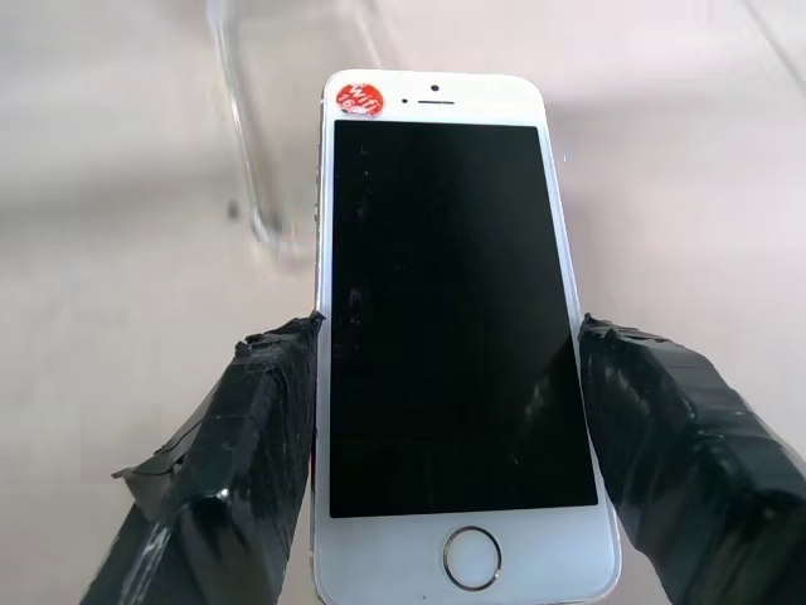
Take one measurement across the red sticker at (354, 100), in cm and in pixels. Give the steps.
Real span ≈ 1.2 cm
Opposite edges: (336, 100), (383, 100)
Span in the image = 383 - 336 = 47 px
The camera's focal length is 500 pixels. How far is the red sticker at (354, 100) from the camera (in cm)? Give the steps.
Distance = focal length * real span / span in the image = 500 * 1.2 / 47 = 12.8 cm
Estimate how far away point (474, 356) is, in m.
0.099
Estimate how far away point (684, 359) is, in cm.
7.1
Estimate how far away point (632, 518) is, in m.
0.076
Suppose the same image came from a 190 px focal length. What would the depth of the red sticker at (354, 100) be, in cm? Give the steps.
Distance = focal length * real span / span in the image = 190 * 1.2 / 47 = 4.9 cm
